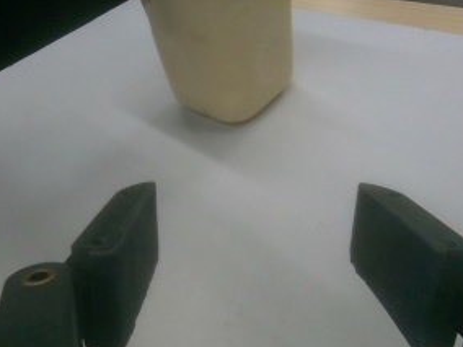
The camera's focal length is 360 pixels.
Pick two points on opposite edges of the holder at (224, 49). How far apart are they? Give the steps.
True size ≈ 10.0 cm
Edge pixels: (160, 55), (292, 55)
Apparent size = 292 - 160 = 132 px
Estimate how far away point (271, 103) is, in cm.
29.1
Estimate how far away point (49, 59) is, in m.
0.43
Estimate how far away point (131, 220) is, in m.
0.08
